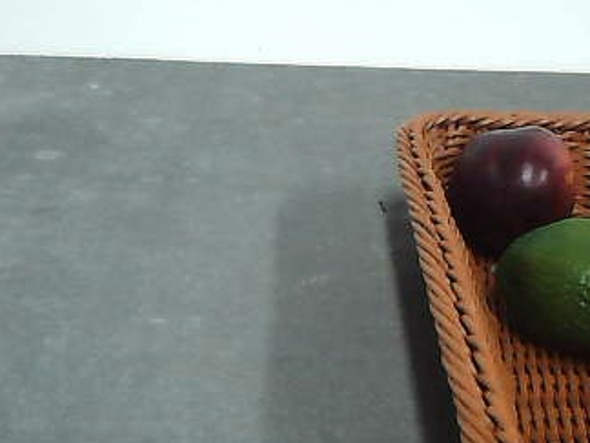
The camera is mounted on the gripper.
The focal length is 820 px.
The depth of pixel (237, 422) is 30.8 cm.
The dark red round fruit located at (514, 183) appears at a camera distance of 37.8 cm.
Straight-line distance, pixel (237, 422) to the dark red round fruit located at (514, 183): 16.9 cm.
The range offset of pixel (532, 177) beyond pixel (148, 398) is 5.7 cm.
In camera coordinates, pixel (64, 411) has a depth of 31.2 cm.
